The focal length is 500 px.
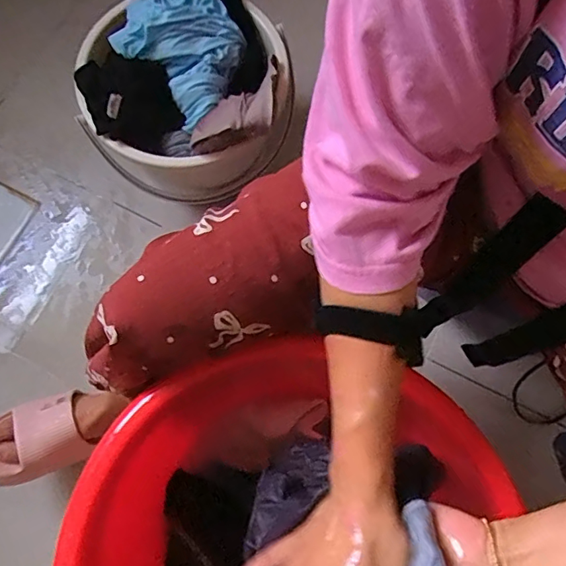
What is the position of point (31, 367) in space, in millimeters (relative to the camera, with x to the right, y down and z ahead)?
(-404, 136, 790)

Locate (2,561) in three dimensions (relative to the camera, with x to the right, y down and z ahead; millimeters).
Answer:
(-407, 403, 721)

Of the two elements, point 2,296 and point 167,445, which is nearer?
point 167,445

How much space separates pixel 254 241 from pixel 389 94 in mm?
156

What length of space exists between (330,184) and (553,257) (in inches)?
7.83

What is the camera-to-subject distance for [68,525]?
403 mm

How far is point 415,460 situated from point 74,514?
28.7 centimetres

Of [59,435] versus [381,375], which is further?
[59,435]

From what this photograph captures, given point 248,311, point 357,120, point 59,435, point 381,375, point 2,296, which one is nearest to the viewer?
point 357,120

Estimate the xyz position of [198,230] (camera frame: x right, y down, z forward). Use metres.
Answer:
(-0.066, -0.042, 0.387)

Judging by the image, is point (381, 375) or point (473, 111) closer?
point (473, 111)

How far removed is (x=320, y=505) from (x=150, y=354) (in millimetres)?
170

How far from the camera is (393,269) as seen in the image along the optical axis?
32.9 cm

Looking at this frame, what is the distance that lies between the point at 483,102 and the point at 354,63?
2.83 inches

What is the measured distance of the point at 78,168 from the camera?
0.856 meters

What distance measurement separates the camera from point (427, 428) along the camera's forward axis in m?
0.468

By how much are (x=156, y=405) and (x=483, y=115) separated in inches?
13.36

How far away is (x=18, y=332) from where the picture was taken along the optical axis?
79.6 centimetres

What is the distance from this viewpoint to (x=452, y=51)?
23.8 cm

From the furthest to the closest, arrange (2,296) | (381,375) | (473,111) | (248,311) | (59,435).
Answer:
1. (2,296)
2. (59,435)
3. (248,311)
4. (381,375)
5. (473,111)

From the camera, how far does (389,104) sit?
0.270 meters

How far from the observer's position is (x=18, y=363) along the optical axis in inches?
30.94

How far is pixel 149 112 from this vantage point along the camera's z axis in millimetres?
625
